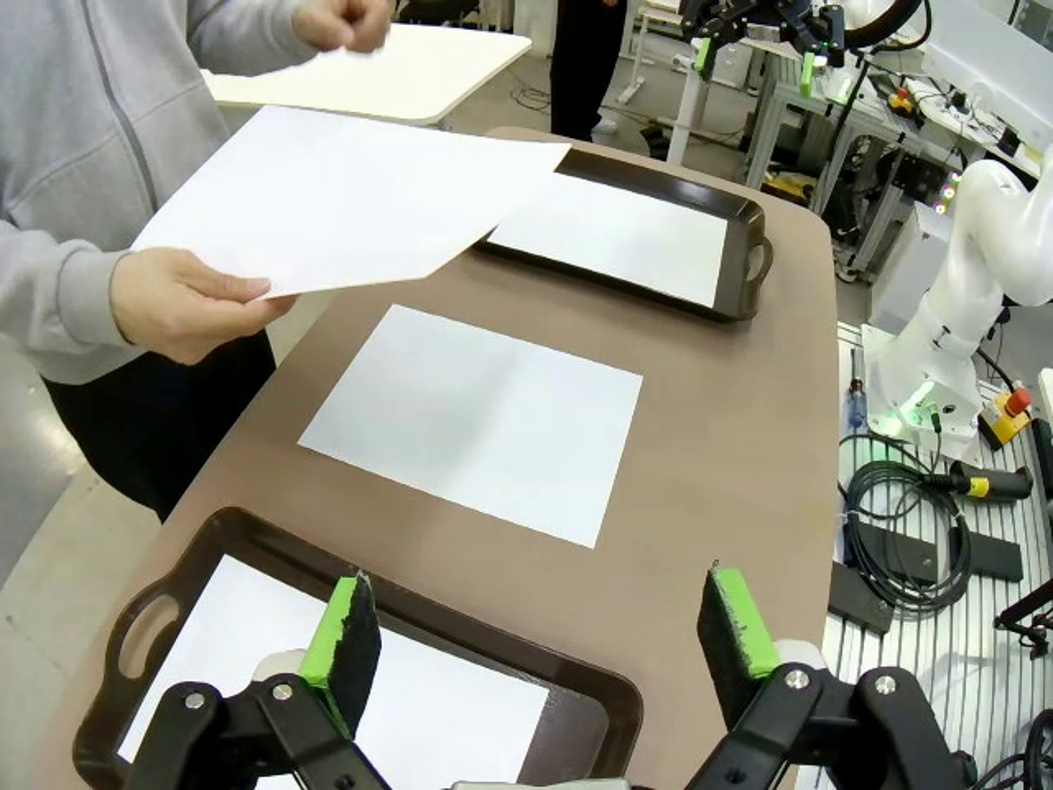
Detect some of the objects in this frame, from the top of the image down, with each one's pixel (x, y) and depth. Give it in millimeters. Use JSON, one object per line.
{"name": "white table", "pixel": [420, 74], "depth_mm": 1136}
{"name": "white table", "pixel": [693, 104], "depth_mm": 1931}
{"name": "white table", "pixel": [983, 130], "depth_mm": 1564}
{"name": "brown serving tray", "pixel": [747, 255], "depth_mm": 769}
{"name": "red emergency stop button", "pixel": [1019, 400], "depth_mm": 734}
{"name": "brown serving tray", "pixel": [589, 723], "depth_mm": 407}

